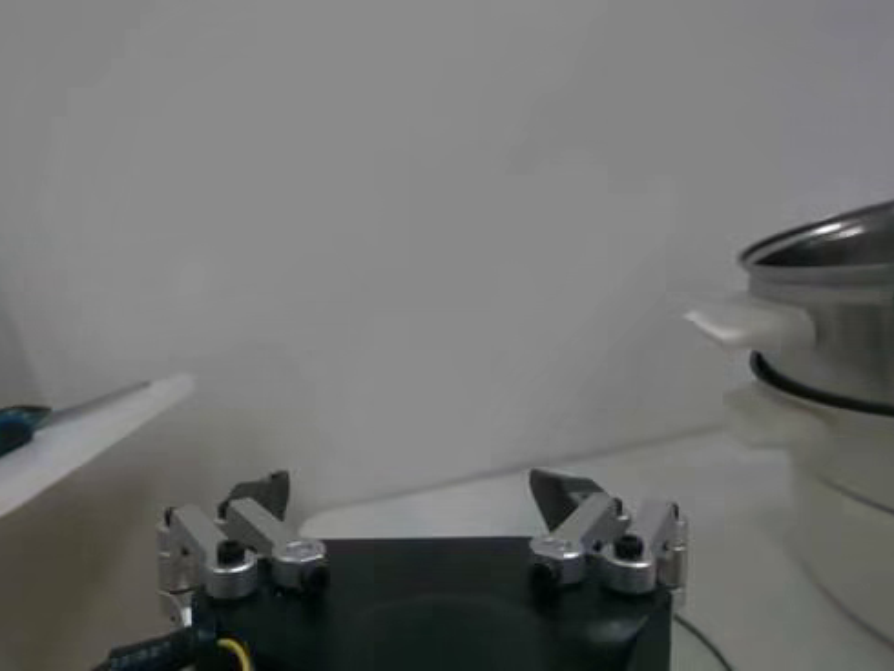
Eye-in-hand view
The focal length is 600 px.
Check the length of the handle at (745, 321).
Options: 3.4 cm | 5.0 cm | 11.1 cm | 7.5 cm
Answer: 7.5 cm
